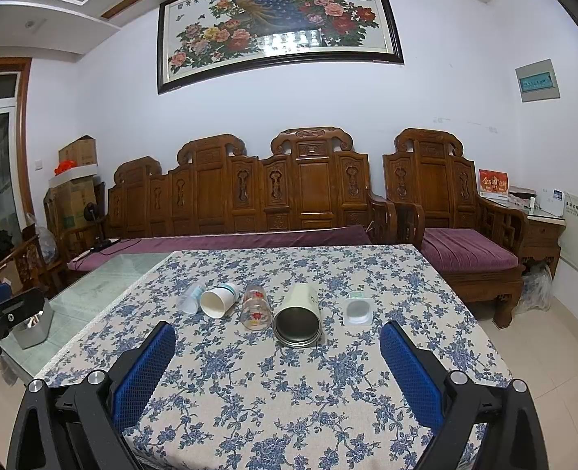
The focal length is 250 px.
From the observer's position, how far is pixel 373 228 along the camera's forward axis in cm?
129.5

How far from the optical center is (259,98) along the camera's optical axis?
1.525 meters

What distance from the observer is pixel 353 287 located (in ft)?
2.103

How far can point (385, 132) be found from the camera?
1471 mm

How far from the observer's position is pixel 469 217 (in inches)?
54.20

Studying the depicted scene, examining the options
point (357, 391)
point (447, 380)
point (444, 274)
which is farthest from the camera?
point (444, 274)

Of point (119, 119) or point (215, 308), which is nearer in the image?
point (215, 308)

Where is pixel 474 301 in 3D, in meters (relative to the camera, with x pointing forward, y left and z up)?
(0.952, -0.913, -0.303)

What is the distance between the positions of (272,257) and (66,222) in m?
1.895

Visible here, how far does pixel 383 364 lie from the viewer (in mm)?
374

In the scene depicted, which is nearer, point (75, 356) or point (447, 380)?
point (447, 380)

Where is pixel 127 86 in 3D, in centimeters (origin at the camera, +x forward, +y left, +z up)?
(157.8, 138.1, 133.6)

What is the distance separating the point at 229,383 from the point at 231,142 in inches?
60.93

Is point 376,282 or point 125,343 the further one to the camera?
point 376,282

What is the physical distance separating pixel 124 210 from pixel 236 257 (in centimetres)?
150.0

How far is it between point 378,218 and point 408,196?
1.530ft

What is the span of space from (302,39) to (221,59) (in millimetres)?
589

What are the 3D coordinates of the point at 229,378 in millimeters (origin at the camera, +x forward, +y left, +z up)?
(370, 100, -243)

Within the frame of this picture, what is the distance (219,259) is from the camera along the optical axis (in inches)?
35.35

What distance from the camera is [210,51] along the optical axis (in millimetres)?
1433

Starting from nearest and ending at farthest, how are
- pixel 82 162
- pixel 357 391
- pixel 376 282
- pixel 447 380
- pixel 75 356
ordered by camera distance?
pixel 447 380, pixel 357 391, pixel 75 356, pixel 376 282, pixel 82 162

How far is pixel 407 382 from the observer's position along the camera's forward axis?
79 millimetres

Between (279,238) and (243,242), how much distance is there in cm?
20.6
